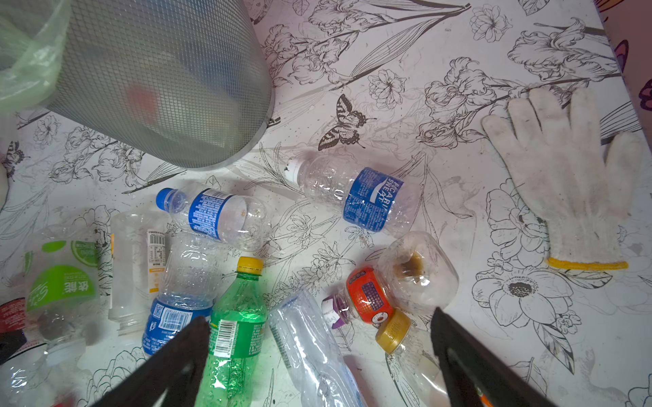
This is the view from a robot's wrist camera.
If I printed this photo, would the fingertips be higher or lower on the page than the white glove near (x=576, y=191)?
Lower
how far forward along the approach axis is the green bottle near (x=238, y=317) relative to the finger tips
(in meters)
Approximately 0.102m
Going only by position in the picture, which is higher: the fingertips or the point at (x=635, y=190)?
The point at (x=635, y=190)
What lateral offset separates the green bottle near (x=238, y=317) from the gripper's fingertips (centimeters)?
Left: 8.8cm
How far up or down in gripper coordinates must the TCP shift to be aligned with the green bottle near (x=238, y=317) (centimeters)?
Down: 12.5cm
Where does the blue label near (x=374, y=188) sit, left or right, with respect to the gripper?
Right
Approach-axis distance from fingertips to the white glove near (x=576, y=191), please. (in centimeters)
Approximately 18.6cm
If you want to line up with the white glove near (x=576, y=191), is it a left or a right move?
Right
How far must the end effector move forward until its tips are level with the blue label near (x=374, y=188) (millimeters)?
Approximately 163mm
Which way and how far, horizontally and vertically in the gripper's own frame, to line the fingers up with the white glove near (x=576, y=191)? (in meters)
Right: 0.301m, down: 0.025m
